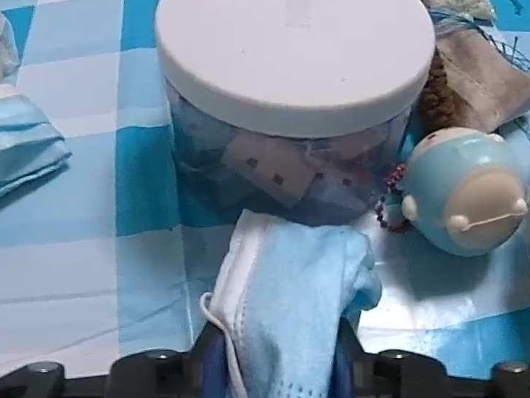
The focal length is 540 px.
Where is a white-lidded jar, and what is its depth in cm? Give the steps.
Pixel: (295, 55)
Edge pixels: (160, 58), (413, 103)
Size in pixels = √((413 - 160)² + (103 - 58)²) = 257 px
Actual size ≈ 8.2 cm
Depth = focal length × actual size / size in pixels = 540 × 8.2 / 257 = 17.2 cm
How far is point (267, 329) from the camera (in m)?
0.123
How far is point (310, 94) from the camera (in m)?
0.154
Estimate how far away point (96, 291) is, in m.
0.188
